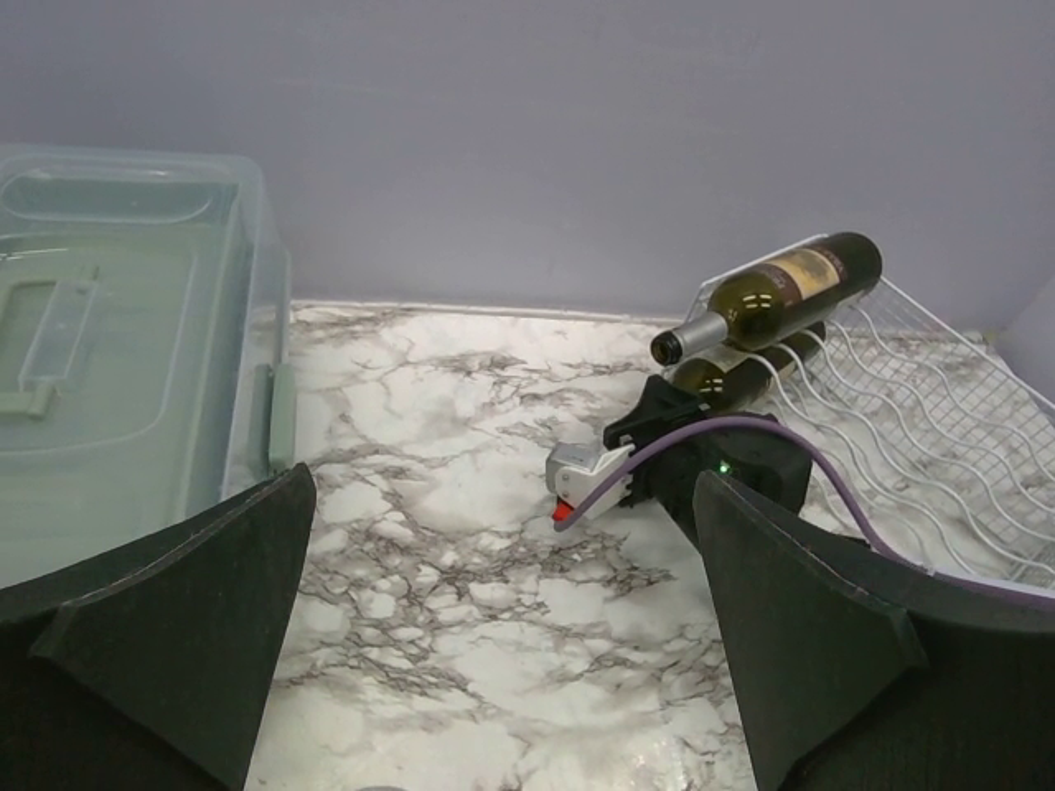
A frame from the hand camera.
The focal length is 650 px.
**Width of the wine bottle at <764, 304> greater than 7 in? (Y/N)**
N.

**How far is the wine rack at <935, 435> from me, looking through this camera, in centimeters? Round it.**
75 cm.

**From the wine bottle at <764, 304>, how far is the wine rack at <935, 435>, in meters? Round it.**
0.34 m.

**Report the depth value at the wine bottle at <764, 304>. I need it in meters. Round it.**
0.58 m.

